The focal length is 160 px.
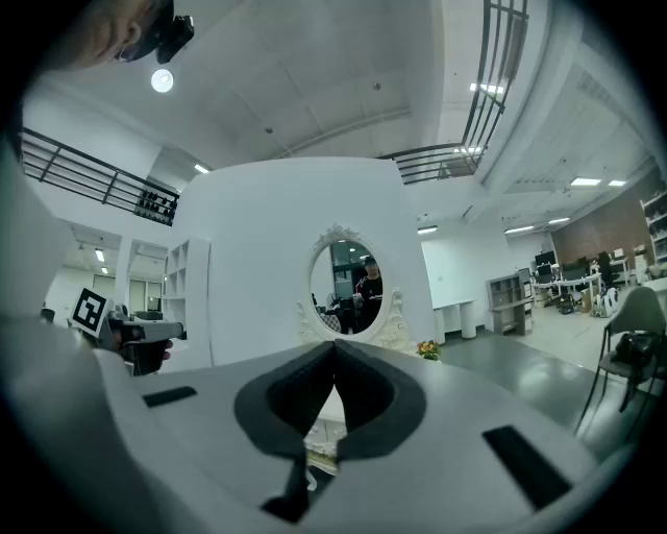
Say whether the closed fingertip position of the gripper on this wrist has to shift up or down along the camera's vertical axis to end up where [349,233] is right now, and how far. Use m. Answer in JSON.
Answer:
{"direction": "up", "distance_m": 0.241}

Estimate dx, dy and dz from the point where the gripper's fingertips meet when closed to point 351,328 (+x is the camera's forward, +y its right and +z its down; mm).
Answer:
(779, 118, 317)

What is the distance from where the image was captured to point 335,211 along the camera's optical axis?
1009 mm

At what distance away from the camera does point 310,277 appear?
1.005m

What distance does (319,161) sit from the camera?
1158 mm

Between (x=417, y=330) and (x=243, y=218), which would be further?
(x=243, y=218)

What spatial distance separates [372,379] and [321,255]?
3.164 ft

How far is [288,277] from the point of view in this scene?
105.6cm

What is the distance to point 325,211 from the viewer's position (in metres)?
1.035

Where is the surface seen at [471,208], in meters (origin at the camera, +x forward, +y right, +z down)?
(2.607, 2.960, -1.219)

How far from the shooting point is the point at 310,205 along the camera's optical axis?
1.090 meters

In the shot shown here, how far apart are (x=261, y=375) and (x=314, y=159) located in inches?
58.23

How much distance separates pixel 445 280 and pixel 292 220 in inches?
139.09

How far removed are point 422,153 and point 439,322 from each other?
3.403m

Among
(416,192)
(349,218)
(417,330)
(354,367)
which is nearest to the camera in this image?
(354,367)

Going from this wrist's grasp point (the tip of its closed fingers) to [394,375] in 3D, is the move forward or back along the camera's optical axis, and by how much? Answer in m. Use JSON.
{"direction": "back", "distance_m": 0.044}

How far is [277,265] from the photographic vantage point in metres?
1.109

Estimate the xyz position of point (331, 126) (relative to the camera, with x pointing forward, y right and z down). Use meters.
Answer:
(3.673, -0.027, -3.989)

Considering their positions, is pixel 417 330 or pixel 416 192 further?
pixel 416 192

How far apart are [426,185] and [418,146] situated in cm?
280.4

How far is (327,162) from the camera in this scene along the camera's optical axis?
3.687 feet

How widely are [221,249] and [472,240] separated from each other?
4750mm

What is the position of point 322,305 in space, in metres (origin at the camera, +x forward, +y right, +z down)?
(0.979, -0.066, 0.254)

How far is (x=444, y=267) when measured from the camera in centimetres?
315.4

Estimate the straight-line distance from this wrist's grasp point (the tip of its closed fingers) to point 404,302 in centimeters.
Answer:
79.8

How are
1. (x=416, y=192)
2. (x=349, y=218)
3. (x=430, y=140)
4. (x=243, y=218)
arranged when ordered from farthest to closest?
(x=430, y=140) → (x=416, y=192) → (x=243, y=218) → (x=349, y=218)

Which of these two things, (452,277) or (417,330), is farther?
(452,277)
